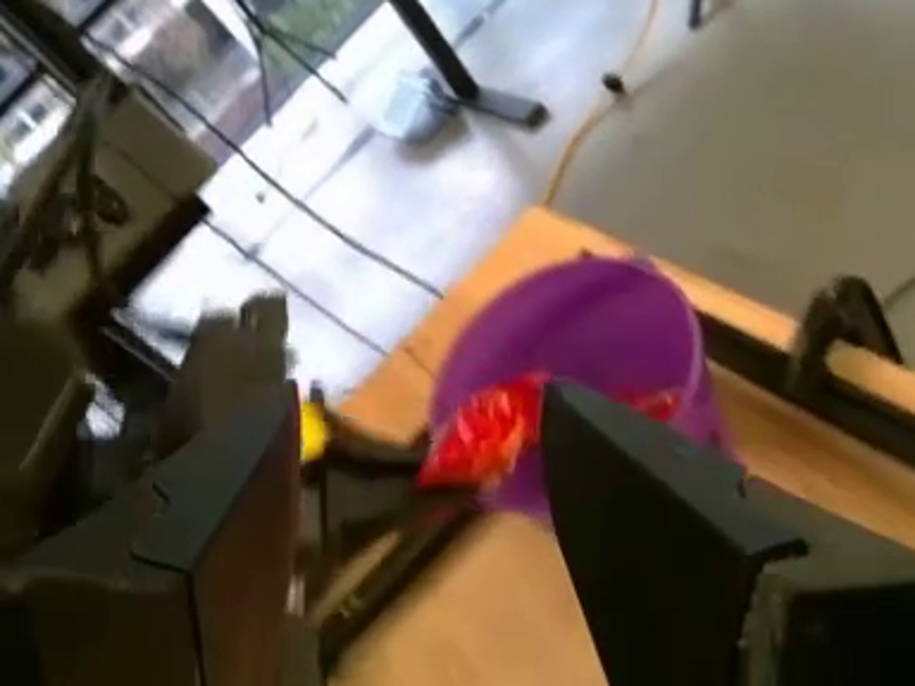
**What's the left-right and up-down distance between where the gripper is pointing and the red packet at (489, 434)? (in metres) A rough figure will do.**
0.05m right and 0.12m down.

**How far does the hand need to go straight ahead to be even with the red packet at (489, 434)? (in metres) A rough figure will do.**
0.19m.

